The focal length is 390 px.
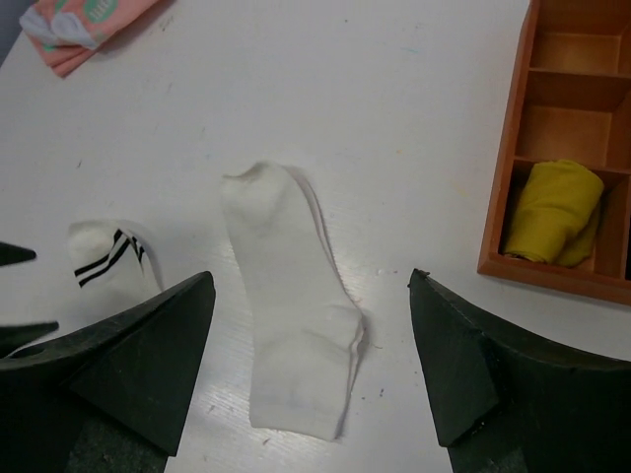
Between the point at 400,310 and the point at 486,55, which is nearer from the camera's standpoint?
the point at 400,310

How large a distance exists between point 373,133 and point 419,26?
0.139 meters

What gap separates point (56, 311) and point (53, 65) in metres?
0.334

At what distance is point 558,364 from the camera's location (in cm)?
6.3

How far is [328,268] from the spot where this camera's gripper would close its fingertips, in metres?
0.210

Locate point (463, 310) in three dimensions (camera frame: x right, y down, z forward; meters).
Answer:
(0.037, 0.020, 0.102)

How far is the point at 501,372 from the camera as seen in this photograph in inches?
2.80

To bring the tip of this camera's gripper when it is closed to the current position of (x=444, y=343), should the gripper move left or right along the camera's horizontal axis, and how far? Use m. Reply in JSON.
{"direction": "right", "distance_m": 0.038}

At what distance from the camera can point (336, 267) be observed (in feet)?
1.186

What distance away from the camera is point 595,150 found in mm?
336

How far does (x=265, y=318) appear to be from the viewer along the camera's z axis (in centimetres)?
36.2

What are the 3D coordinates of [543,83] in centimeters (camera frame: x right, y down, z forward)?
(19.2, -13.2, 33.5)

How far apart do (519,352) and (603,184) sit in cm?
28.2

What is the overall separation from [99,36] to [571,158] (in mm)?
562

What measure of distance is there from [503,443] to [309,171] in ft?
1.131

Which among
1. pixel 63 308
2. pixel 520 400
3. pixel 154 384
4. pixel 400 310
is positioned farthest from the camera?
pixel 63 308

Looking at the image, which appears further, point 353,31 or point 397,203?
point 353,31

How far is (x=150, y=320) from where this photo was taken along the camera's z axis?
97 mm

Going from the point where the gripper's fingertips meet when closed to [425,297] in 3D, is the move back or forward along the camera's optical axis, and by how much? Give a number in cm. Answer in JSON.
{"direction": "back", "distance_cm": 2.4}

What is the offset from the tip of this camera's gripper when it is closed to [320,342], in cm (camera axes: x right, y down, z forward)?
(0.3, 7.7, 19.2)

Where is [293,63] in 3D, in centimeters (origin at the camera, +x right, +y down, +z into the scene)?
(-3.5, -19.6, 44.3)

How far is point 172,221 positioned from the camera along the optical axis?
1.366 ft

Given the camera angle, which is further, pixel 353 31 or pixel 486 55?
pixel 353 31

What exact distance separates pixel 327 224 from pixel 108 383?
0.996 ft

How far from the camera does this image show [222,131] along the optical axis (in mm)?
436

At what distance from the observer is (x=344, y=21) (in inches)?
17.49

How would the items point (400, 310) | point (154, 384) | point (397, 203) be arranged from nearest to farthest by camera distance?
point (154, 384) → point (400, 310) → point (397, 203)
